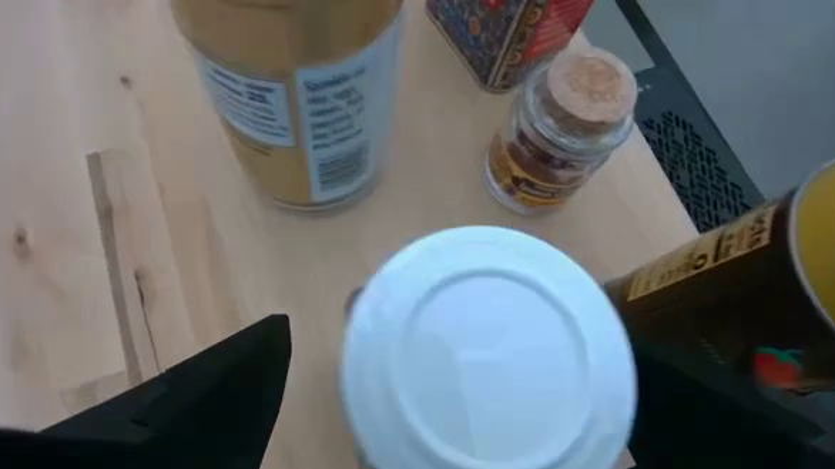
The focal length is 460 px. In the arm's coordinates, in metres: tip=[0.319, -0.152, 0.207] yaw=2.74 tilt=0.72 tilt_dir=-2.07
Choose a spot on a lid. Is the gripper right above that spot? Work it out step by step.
Lid: at (489, 377)
Where the gripper would land: (445, 339)
Error right in the picture ≈ -0.001 m
Error up in the picture ≈ -0.013 m
Picture right, in the arm's axes = (cos(yaw), sin(yaw)) = (cos(2.74), sin(2.74)) = (-0.920, 0.391)
Picture up, in the arm's axes = (-sin(yaw), cos(yaw)) = (-0.391, -0.920)
Move = error right × picture right + error up × picture up = -0.001 × (-0.920, 0.391) + (-0.013) × (-0.391, -0.920) = (0.006, 0.012) m
Goal = tip + move = (0.319, -0.152) + (0.006, 0.012) = (0.325, -0.140) m
Length of the move = √(0.006² + 0.012²) = 0.013 m
Lined up (within 0.02 m)? 0.013 < 0.02, so yes
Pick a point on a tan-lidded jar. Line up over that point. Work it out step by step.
Tan-lidded jar: at (559, 137)
Where the gripper would land: (445, 339)
Error right in the picture ≈ 0.044 m
Error up in the picture ≈ 0.071 m
Picture right, in the arm's axes = (cos(yaw), sin(yaw)) = (cos(2.74), sin(2.74)) = (-0.920, 0.391)
Picture up, in the arm's axes = (-sin(yaw), cos(yaw)) = (-0.391, -0.920)
Move = error right × picture right + error up × picture up = 0.044 × (-0.920, 0.391) + 0.071 × (-0.391, -0.920) = (-0.068, -0.048) m
Goal = tip + move = (0.319, -0.152) + (-0.068, -0.048) = (0.251, -0.200) m
Length of the move = √((-0.068)² + (-0.048)²) = 0.083 m
Lined up to begin with (within 0.02 m)? 0.083 ≥ 0.02, so no
